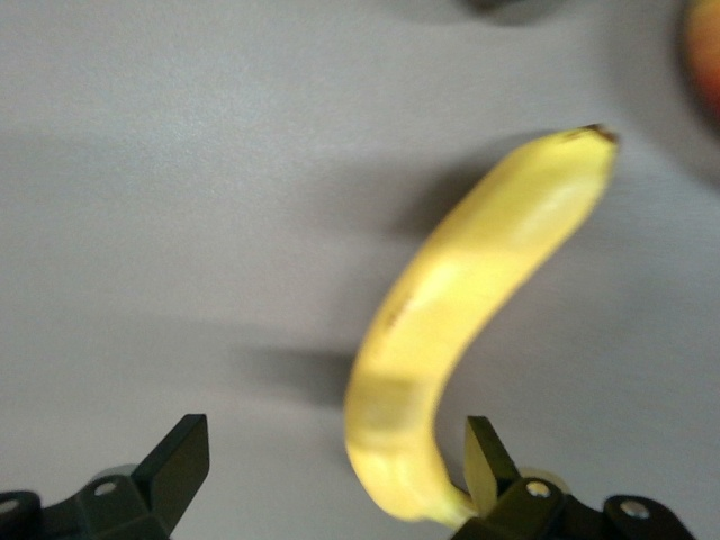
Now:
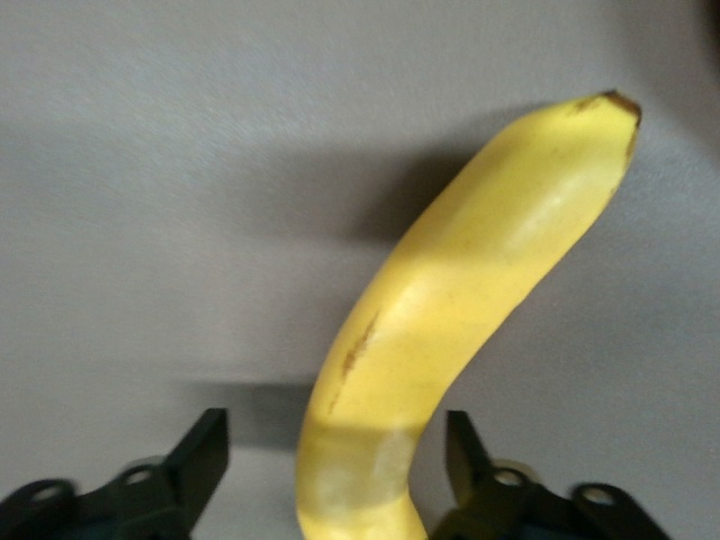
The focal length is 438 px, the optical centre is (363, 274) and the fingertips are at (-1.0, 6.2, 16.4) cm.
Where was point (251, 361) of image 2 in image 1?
[310, 326]
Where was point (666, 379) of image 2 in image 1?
[649, 353]
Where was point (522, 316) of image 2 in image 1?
[527, 297]
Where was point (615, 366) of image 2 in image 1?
[606, 340]
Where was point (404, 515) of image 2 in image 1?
[428, 447]
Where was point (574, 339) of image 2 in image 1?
[570, 317]
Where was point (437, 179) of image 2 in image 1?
[461, 186]
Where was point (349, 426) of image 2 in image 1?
[389, 369]
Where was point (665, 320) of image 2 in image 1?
[647, 304]
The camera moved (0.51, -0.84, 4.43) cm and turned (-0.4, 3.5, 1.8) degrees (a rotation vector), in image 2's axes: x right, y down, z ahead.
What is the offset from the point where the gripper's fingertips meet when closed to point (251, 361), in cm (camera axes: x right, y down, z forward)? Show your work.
Same point in image 1: (310, 326)
Lens distortion: small
Corrected for the turn = (310, 326) rotated by (0.4, -3.5, -1.8) degrees = (284, 325)
Shift in y = 325 - 361 = -36 px
Pixels from centre = 325 - 274 = 51 px
Depth = (focal length * move down - pixels from centre * move ahead) / shift = (438 * (-0.84) - 51 * 4.43) / (-36) = (-367.92 - 225.93) / (-36) = -593.85 / (-36) = 16.5 cm
Right of the camera = (x - centre x) * depth / focal length = (251 - 363) * 16.5 / 438 = -4.2 cm
Down from the camera = (y - centre y) * depth / focal length = (361 - 274) * 16.5 / 438 = 3.3 cm
Offset = (right, down, depth) - fingertips = (-4.2, 3.3, 16.5) - (-1.0, 6.2, 16.4) = (-3.2, -2.9, 0.1) cm
Between the fingers? no
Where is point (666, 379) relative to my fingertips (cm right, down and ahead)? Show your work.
Same point in image 1: (649, 353)
Lens distortion: small
Corrected for the turn = (649, 353) rotated by (0.4, -3.5, -1.8) degrees = (614, 339)
Shift in x = 614 - 666 = -52 px
Pixels from centre = 614 - 363 = 251 px
Depth = (focal length * move right - pixels from centre * move ahead) / shift = (438 * 0.51 - 251 * 4.43) / (-52) = (223.38 - 1111.93) / (-52) = -888.55 / (-52) = 17.1 cm
Right of the camera ≈ 12.0 cm
Down from the camera ≈ 4.2 cm
Offset = (right, down, depth) - fingertips = (12.0, 4.2, 17.1) - (-1.0, 6.2, 16.4) = (13.0, -2.0, 0.7) cm
Between the fingers? no
